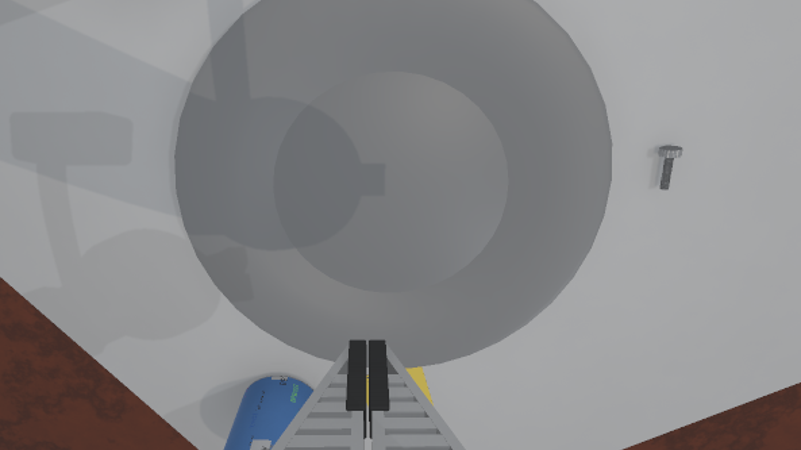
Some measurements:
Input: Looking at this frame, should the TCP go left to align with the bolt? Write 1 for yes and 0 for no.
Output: 0
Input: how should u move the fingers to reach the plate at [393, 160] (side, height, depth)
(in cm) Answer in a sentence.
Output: The fingertips need to go 1.7 centimetres right, 2.2 centimetres up and 14.6 centimetres forward.
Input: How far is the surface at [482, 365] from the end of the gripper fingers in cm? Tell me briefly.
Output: 22.8 centimetres in a straight line.
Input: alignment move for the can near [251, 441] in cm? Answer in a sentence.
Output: That's 7.9 centimetres left and 15.8 centimetres down.
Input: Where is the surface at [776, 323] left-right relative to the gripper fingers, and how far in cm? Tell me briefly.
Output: Estimate: 31.1 centimetres right.
